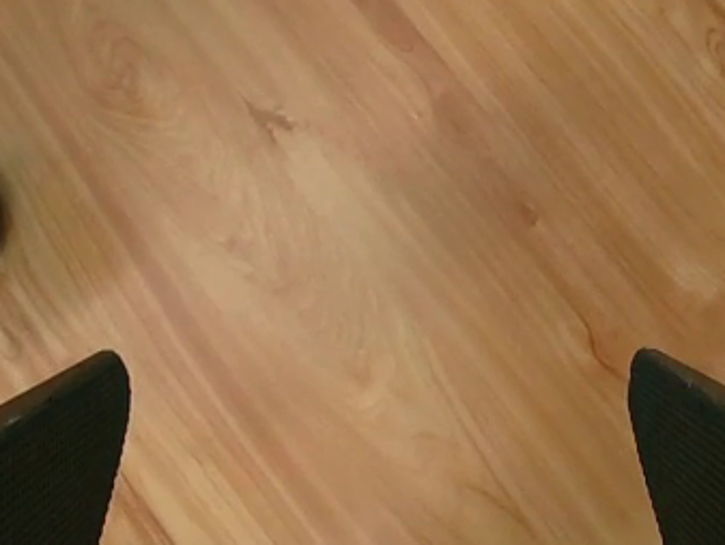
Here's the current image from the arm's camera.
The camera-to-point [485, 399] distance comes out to 13 in.
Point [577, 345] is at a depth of 12 in.
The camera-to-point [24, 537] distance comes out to 4 in.
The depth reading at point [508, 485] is 12 in.
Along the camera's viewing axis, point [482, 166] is 13 in out.
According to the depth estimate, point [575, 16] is 13 in from the camera.
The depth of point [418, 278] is 13 in.
